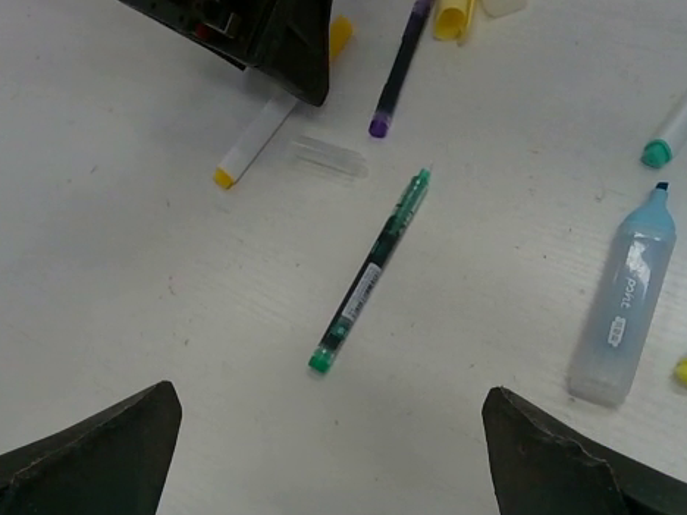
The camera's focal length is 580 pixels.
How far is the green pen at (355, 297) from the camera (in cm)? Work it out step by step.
Real size ~ 11.6 cm
Opposite edges: (315, 371), (426, 171)
Size in the image = sqrt((426 - 315)**2 + (371 - 171)**2) = 229 px
Depth = focal length * real size / size in the image = 580 * 11.6 / 229 = 29.4 cm
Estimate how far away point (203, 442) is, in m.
0.286
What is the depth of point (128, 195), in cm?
34.9
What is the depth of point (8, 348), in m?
0.338
